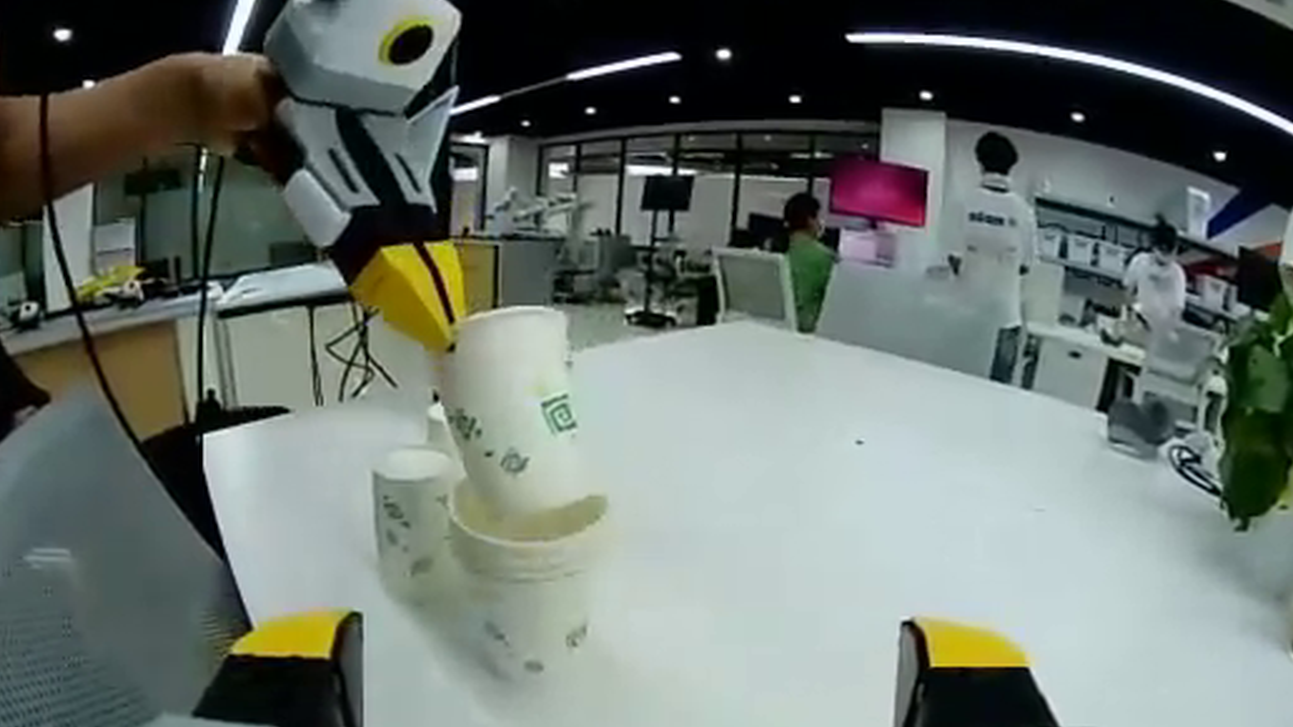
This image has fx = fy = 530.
If the monitor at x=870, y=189 and the paper cup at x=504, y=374 swapped places, would the monitor end up farther from the camera than it is now? Answer in JSON. -> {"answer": "no"}
Suppose a toss meant for the paper cup hit the monitor instead. Did it go wide to the left or right of the target, as seen by the camera? Answer in JSON. -> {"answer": "right"}
Pulled directly away from the camera, would the paper cup lead the way ahead of the monitor? Answer in JSON. -> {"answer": "no"}
In a right-to-left scan of the image, is the monitor met after or before the midpoint? Answer in JSON. -> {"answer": "before"}
